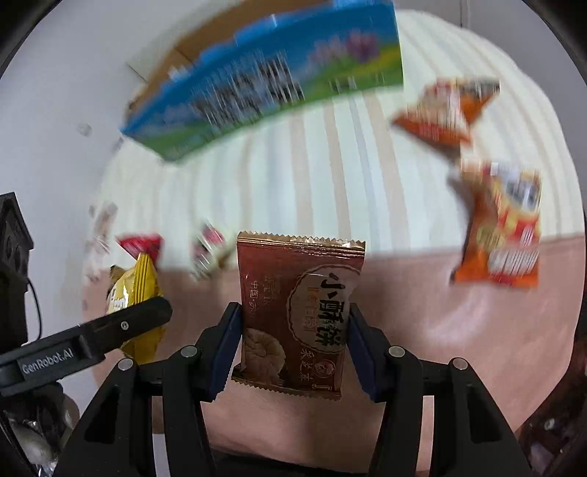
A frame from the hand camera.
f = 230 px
Tell me how far into the scene the cream striped cover located at (312,176) sits, measured from the camera. Spell it out.
Eight inches
How far into the scene is the spot at (170,122), counting from the camera? Spell it out.
Nine inches
What depth does the camera see the pinkish-brown cloth located at (458,330) at? Spell it out.
Six inches
Between the spot at (325,342) and the blue-and-green printed cardboard box located at (264,80), which is further from where the shot was taken?
The blue-and-green printed cardboard box located at (264,80)
Please tell me the depth of the spot at (242,124) as seen from the camera. Spell it out.
Ten inches
